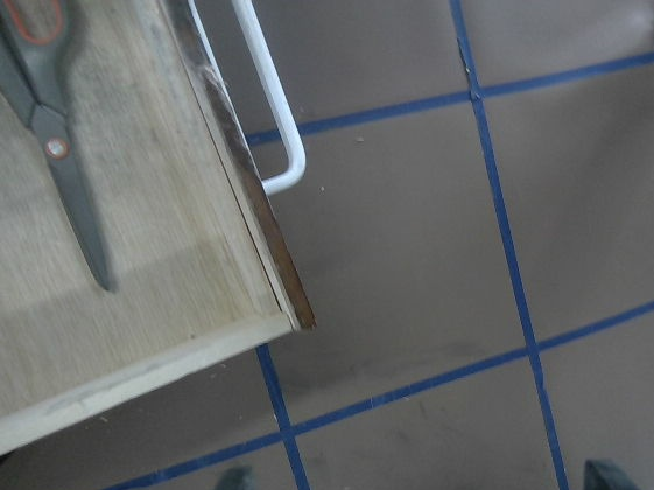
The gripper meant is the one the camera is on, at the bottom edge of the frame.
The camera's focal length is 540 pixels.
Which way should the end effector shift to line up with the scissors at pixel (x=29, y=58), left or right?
Left.

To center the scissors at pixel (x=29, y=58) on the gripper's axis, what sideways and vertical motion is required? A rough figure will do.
0.19 metres left; 0.16 metres up.

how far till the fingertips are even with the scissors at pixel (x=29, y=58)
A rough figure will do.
Approx. 0.13 metres.

